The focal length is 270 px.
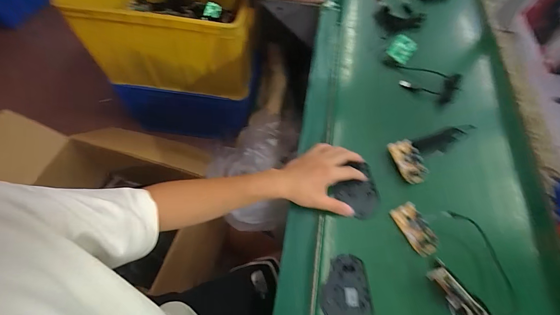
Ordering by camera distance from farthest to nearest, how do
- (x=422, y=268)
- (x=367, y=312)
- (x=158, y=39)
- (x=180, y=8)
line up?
(x=180, y=8) → (x=158, y=39) → (x=422, y=268) → (x=367, y=312)

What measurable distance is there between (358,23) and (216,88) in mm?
610

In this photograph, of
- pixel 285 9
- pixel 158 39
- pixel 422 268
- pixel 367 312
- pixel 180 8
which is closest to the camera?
pixel 367 312

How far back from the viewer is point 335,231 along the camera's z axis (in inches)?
18.88

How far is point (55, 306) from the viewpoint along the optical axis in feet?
0.723

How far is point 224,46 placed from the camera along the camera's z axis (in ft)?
3.056

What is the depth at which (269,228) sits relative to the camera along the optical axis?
30.27 inches

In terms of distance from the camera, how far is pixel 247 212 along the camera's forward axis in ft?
2.384

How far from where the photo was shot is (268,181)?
446mm

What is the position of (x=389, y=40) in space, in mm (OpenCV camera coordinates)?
(281, -302, 702)

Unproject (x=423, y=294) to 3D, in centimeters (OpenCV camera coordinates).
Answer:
(22.6, 21.5, 43.0)

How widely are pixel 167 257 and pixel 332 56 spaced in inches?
26.19

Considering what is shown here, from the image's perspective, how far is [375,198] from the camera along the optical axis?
49.2 cm

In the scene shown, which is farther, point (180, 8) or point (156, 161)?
point (180, 8)

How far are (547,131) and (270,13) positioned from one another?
812 mm

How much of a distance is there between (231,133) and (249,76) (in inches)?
18.65

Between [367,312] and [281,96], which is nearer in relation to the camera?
[367,312]

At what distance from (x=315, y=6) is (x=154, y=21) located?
0.512m

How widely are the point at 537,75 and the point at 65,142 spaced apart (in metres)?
1.412

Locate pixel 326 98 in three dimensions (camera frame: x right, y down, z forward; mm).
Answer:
(103, -131, 603)

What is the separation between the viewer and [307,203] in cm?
45.6

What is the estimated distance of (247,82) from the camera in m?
1.090

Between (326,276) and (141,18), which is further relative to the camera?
(141,18)
